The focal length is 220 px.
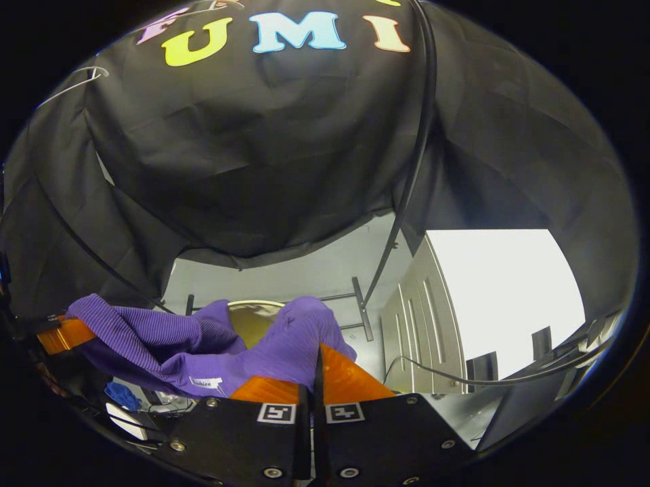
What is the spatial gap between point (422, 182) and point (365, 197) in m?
0.322

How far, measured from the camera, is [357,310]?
3.013ft

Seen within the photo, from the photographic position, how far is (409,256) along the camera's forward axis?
1.091 metres

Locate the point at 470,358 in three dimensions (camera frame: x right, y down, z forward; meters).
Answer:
(0.230, 0.198, 0.233)

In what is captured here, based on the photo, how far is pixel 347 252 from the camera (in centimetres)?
108.2

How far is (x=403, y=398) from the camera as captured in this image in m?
0.063

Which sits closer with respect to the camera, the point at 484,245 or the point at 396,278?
the point at 484,245

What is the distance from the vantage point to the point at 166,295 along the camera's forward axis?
85.9 centimetres

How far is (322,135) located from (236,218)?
0.505 metres

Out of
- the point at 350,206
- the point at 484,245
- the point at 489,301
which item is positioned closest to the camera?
the point at 489,301

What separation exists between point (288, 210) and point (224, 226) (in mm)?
290

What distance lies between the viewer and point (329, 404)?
0.223ft

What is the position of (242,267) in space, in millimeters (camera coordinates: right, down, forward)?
(-393, 129, 969)

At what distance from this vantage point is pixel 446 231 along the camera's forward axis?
0.411 m

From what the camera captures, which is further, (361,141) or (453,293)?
(361,141)

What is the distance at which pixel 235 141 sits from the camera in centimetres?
62.4

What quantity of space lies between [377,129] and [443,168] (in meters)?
0.380

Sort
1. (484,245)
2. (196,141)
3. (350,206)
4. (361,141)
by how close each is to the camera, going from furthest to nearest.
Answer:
(350,206)
(361,141)
(196,141)
(484,245)

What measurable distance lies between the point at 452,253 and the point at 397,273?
679mm

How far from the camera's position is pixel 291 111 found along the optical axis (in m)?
0.600

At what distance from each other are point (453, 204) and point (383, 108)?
0.559 metres

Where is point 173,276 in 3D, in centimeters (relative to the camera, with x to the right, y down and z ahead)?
(-79.2, 19.6, 92.2)

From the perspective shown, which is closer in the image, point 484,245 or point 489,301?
point 489,301
